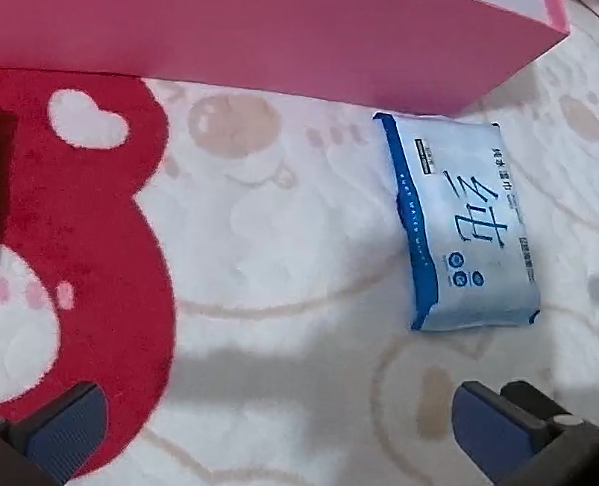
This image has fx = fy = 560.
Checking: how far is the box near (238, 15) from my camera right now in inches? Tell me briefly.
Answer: 8.6 inches, roughly.
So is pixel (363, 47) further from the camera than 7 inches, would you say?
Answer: yes
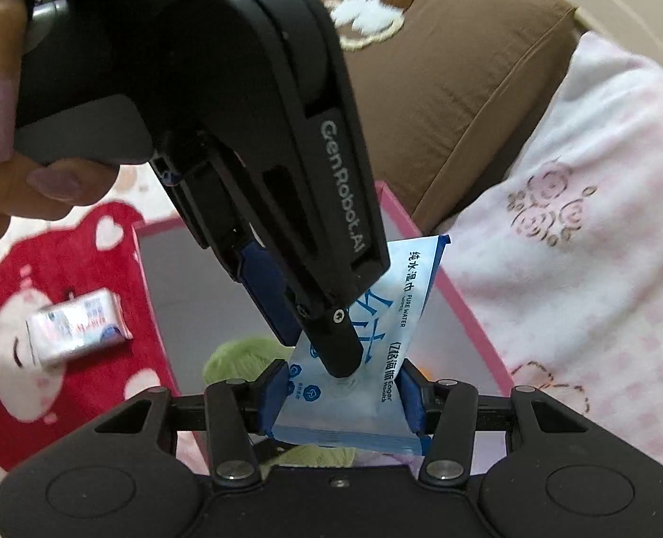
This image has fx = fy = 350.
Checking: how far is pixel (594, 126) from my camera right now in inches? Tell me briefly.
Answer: 7.9 inches, roughly.
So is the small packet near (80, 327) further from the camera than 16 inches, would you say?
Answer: no
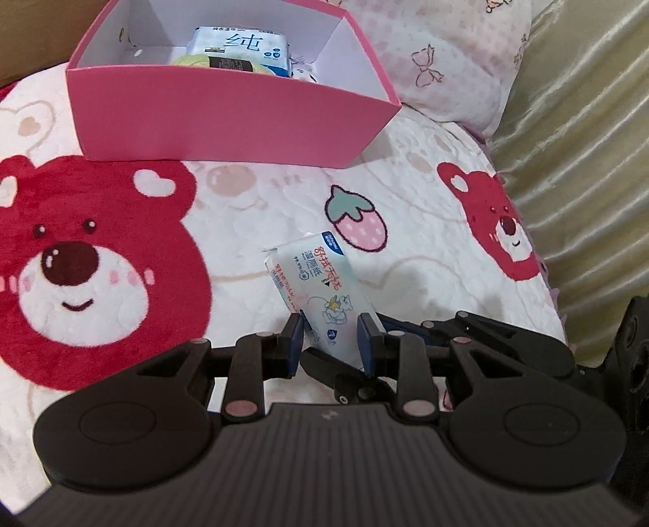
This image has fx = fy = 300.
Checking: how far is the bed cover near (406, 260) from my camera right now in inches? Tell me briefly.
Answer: 12.4 inches, roughly.
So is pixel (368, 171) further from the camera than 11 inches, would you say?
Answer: yes
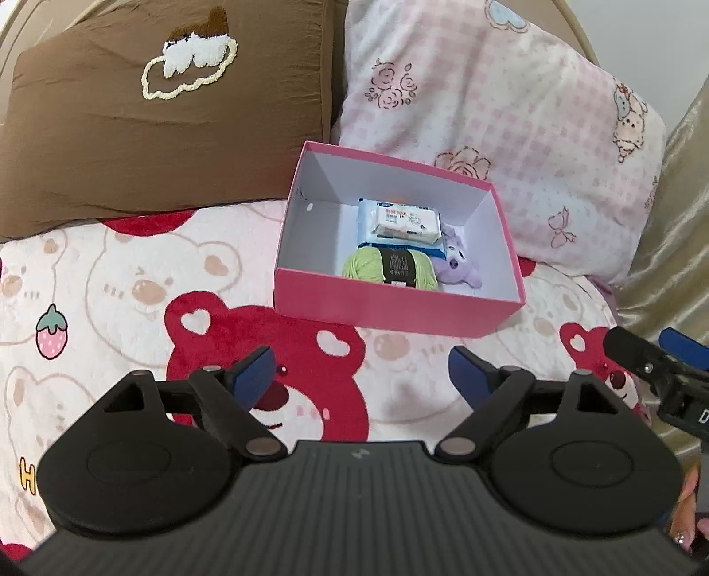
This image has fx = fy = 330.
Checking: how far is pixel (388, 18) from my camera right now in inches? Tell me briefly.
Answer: 13.3 inches, roughly.
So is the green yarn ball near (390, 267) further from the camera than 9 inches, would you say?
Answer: yes
